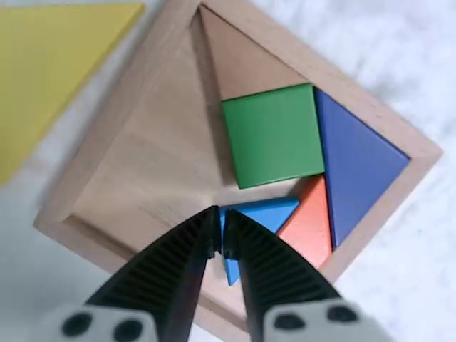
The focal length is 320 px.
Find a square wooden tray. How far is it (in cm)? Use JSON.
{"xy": [151, 164], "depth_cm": 13.2}
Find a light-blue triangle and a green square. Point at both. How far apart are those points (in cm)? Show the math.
Light-blue triangle: at (271, 213), depth ≈ 13.0 cm
Green square: at (271, 125), depth ≈ 12.1 cm
Difference across the image ≈ 3.5 cm
Depth difference = 13.0 - 12.1 = 0.9 cm
Total distance = sqrt(difference across the image^2 + depth difference^2) = sqrt(3.5^2 + 0.9^2) = 3.6 cm
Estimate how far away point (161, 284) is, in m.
0.09
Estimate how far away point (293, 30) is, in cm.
12.2
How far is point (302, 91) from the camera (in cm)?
11.9
